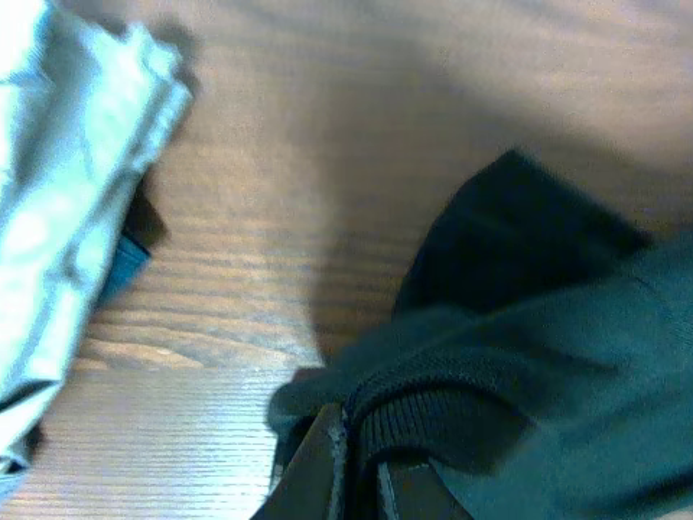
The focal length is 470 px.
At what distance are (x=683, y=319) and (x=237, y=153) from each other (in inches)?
11.49

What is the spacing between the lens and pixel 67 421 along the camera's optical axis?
297 millimetres

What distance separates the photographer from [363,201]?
30.5cm

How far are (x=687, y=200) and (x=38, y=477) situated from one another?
17.88 inches

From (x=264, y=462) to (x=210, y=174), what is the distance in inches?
7.37

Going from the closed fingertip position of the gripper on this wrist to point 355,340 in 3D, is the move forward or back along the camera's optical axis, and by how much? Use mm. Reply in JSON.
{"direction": "forward", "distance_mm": 203}

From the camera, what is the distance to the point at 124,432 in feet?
0.97

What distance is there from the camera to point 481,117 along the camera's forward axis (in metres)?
0.31

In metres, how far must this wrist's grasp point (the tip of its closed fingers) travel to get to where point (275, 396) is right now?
0.21

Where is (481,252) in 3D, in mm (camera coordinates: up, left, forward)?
(5, -86, 297)

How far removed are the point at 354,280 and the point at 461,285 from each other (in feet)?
0.22

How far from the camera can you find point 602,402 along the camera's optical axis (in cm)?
26.6

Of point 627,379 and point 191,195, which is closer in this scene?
point 627,379

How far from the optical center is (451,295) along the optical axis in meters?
0.29

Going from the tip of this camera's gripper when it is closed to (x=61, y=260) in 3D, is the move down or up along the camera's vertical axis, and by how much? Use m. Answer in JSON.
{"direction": "up", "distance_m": 0.034}

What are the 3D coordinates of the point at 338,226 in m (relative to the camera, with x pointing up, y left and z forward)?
(0.022, 0.005, 0.304)

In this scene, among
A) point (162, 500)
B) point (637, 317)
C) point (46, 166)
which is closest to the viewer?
point (46, 166)

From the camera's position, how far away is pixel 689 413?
0.28 m

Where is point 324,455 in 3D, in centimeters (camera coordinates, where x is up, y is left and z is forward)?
(-2.9, 0.3, 7.0)

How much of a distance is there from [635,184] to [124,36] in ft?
1.16

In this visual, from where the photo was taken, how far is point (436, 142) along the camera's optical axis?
30.7 cm

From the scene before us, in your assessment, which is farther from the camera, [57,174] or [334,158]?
[334,158]

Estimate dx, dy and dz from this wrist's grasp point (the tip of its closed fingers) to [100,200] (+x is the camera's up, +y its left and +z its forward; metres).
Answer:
(0.065, 0.130, 0.152)

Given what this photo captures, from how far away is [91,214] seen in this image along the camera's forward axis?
0.24m

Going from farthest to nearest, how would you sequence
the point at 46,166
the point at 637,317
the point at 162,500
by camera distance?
the point at 162,500, the point at 637,317, the point at 46,166

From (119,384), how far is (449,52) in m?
0.30

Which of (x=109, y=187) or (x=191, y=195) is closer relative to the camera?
(x=109, y=187)
